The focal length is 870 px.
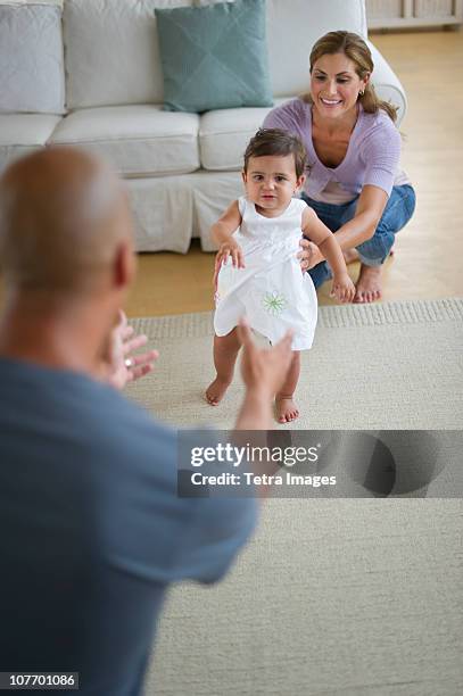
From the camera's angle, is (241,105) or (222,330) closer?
(222,330)

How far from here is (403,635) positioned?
171cm

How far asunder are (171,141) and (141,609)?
2551 mm

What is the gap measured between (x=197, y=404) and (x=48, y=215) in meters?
1.71

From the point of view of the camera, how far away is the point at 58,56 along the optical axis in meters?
3.63

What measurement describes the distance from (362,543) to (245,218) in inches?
34.6

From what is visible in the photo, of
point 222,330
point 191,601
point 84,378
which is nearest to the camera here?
point 84,378

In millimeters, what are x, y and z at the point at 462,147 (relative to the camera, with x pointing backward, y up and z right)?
(-4254, 977, 1123)

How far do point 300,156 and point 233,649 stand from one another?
1231mm

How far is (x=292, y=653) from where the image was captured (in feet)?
5.52

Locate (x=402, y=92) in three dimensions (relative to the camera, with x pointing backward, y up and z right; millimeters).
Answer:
(-3162, 923, 617)

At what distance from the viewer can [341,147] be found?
2.80 meters

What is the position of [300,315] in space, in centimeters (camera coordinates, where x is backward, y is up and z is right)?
(-227, 8, 18)

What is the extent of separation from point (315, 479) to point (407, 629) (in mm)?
512

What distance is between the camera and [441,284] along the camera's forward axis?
307cm

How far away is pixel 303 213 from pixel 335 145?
59 centimetres

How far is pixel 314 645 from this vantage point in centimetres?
170

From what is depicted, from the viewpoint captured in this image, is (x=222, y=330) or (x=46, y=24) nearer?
(x=222, y=330)

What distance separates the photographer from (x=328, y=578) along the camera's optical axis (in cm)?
186

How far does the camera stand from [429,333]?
2754mm

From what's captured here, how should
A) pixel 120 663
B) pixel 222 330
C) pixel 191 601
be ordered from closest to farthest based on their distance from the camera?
pixel 120 663
pixel 191 601
pixel 222 330

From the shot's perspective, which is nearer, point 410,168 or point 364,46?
point 364,46

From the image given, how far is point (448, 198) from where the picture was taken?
3734 millimetres
